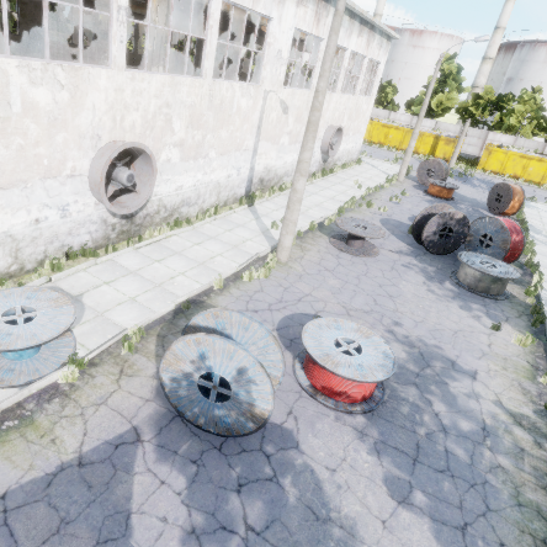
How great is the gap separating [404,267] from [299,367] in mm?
8215

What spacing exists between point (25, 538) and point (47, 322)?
3.58 meters

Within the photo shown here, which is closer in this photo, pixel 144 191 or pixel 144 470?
pixel 144 470

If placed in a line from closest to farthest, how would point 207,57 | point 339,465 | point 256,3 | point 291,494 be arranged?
point 291,494, point 339,465, point 207,57, point 256,3

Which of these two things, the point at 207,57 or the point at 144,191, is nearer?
the point at 144,191

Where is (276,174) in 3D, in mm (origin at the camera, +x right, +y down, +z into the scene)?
(104, -5531, 21381)

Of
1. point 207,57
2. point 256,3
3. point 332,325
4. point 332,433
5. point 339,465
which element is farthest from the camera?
point 256,3

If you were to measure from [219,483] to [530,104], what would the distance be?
5451 centimetres

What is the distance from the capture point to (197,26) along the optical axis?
1251 inches

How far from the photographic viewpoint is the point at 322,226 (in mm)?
18201

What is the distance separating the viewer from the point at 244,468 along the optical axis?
691 cm

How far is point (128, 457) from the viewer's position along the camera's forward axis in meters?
6.56

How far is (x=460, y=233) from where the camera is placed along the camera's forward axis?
1744cm

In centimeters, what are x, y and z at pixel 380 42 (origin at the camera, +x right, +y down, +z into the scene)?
(767, -1686, 2795)

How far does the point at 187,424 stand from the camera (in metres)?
7.38

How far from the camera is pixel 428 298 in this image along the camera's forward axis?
1391 cm

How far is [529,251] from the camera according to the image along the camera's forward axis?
19.9m

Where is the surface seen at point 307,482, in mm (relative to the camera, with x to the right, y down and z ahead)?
(518, 3423, 6993)

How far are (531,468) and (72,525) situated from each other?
820 cm

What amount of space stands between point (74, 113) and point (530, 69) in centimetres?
8128

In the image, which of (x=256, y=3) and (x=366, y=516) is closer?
(x=366, y=516)

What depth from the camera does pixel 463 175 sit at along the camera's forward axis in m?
38.4

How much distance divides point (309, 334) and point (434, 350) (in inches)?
163
